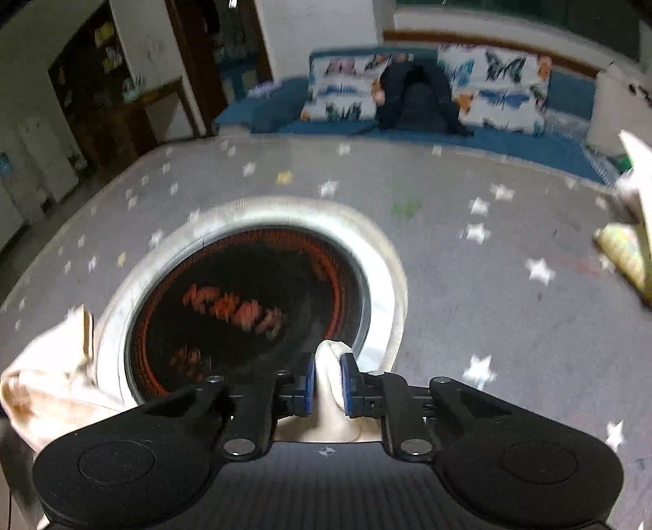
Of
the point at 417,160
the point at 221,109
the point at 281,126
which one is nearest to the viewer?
the point at 417,160

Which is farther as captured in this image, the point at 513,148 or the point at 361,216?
the point at 513,148

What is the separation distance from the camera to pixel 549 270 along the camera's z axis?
0.22 m

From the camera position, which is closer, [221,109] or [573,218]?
[573,218]

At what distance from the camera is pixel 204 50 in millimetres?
1814

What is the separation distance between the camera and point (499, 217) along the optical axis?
0.27 meters

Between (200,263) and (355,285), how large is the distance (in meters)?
0.17

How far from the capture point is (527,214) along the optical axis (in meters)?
0.27

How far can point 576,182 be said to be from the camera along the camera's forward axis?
296mm

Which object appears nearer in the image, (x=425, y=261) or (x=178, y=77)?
(x=425, y=261)

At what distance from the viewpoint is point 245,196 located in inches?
14.45

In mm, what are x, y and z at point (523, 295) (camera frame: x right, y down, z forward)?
(154, 6, 206)

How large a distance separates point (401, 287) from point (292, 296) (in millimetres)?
88

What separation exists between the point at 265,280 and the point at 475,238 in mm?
196

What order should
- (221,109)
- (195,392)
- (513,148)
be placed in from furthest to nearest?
(221,109)
(513,148)
(195,392)

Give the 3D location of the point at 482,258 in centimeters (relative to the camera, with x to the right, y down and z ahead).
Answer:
(13.1, -2.5, 23.7)

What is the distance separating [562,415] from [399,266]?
6.86 inches

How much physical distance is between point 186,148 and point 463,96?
4.218ft

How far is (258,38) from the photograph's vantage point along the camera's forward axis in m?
1.49

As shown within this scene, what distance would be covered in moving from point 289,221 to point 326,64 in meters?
1.60

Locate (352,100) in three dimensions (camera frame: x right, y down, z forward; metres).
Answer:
(0.112, -0.954, 1.328)

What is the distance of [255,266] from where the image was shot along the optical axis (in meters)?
0.28

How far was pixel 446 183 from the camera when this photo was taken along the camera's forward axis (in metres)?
0.32
